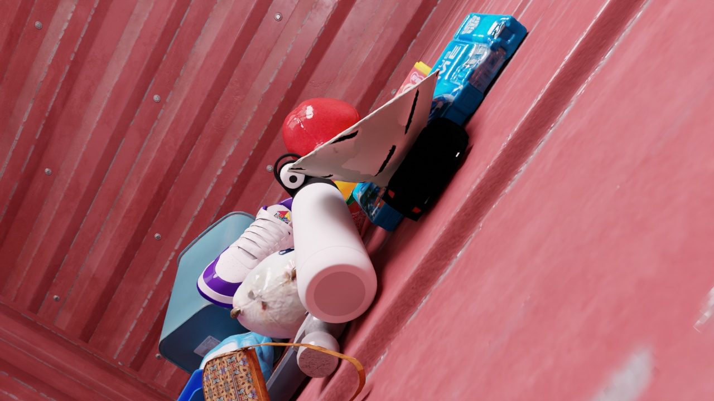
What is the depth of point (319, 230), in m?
0.49
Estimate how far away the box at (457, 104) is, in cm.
58.7
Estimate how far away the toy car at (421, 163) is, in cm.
45.2
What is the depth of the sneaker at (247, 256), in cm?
77.7
